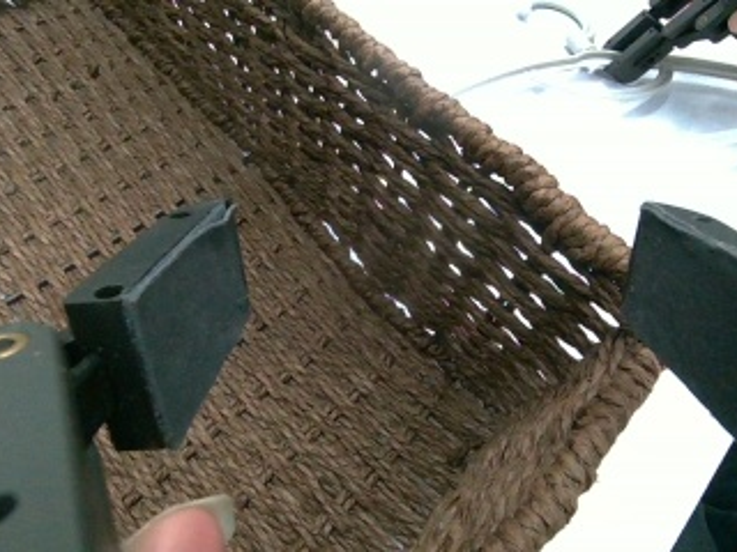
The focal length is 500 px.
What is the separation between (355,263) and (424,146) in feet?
0.30

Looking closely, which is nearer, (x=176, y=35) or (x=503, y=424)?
(x=503, y=424)

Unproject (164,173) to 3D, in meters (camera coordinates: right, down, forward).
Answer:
(-0.101, -0.051, 0.257)

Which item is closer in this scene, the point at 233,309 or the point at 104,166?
the point at 233,309

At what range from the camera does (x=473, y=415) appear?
8.28 inches

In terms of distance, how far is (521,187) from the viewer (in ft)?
0.42

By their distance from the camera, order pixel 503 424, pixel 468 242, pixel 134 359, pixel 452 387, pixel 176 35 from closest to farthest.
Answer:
pixel 134 359 → pixel 468 242 → pixel 503 424 → pixel 452 387 → pixel 176 35

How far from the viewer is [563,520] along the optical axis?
3.36 inches

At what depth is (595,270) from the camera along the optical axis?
0.400 ft

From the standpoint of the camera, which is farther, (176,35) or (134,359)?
(176,35)

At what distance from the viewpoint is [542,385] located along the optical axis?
17.0cm

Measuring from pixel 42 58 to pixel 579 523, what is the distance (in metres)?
0.35

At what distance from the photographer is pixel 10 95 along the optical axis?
10.65 inches

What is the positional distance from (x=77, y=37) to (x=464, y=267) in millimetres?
272

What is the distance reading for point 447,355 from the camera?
0.21 meters

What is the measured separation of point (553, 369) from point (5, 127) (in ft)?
0.92

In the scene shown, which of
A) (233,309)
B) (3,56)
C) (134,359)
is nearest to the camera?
(134,359)

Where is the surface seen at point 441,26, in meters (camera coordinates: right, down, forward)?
(0.053, -0.182, 0.358)

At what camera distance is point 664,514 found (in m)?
0.20

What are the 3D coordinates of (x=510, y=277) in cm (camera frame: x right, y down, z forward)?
(4.5, 0.0, 15.3)

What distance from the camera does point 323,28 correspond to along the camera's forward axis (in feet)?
0.52

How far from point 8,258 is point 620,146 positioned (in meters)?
0.34
